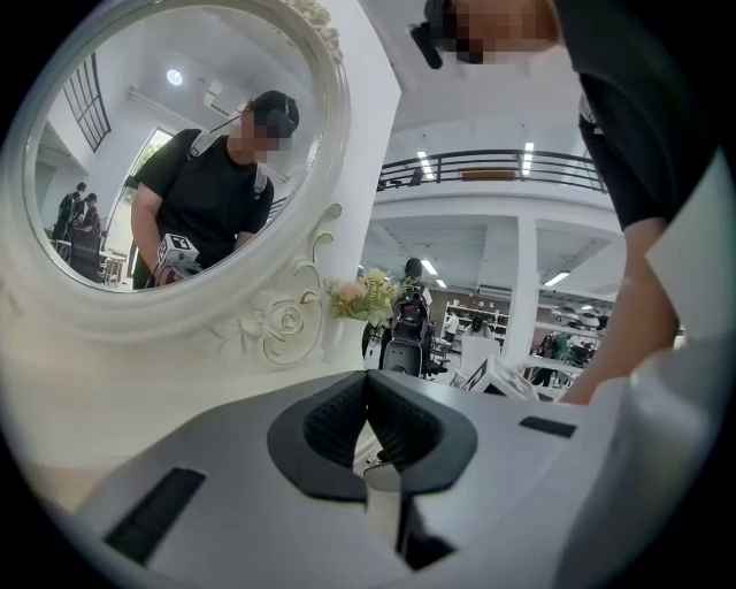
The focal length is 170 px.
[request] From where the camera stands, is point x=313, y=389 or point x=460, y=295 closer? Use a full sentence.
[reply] Comparing how far point x=313, y=389 and point x=460, y=295 are from the camera, the nearer is point x=313, y=389.
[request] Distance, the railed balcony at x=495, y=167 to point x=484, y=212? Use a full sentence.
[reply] Taking depth into account, the railed balcony at x=495, y=167 and point x=484, y=212 are 1125 millimeters apart.
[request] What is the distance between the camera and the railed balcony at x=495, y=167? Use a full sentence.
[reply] As far as I can tell, the railed balcony at x=495, y=167 is 2038 millimeters from the camera.
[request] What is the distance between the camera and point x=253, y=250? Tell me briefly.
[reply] From the lens, point x=253, y=250 is about 201 millimeters away.
